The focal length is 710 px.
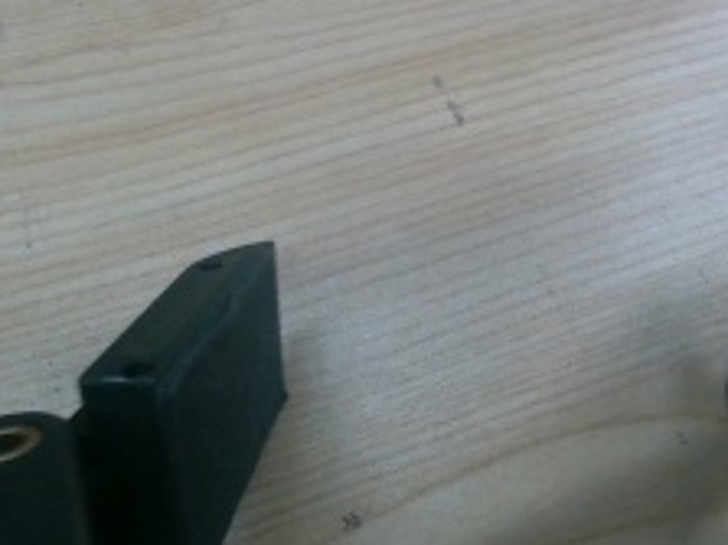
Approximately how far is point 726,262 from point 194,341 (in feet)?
0.276

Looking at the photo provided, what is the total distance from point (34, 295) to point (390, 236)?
5.7 cm

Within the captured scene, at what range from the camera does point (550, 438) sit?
99 mm

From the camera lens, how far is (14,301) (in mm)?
117

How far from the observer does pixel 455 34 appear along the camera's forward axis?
134 millimetres

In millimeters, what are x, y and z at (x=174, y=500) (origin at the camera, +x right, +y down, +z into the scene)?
(-17, 21, 66)

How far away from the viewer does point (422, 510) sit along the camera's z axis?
9.7 centimetres

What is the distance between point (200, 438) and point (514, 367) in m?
0.051

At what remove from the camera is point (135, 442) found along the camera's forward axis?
66 millimetres

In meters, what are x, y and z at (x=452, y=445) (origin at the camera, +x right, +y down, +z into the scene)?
(0.013, 0.025, 0.101)

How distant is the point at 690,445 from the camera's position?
97mm

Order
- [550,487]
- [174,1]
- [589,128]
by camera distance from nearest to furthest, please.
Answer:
[550,487], [589,128], [174,1]

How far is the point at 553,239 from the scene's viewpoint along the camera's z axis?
113mm

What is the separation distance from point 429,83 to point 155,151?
5.0 centimetres

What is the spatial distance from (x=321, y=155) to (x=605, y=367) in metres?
0.059

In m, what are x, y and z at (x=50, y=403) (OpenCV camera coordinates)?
(-0.045, 0.019, 0.109)

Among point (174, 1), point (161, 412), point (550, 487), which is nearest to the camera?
point (161, 412)

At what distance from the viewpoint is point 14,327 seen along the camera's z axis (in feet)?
0.378

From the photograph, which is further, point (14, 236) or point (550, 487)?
point (14, 236)

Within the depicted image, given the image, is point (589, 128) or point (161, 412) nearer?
point (161, 412)

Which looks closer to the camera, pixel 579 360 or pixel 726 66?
pixel 579 360

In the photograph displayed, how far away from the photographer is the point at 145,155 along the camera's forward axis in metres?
0.128
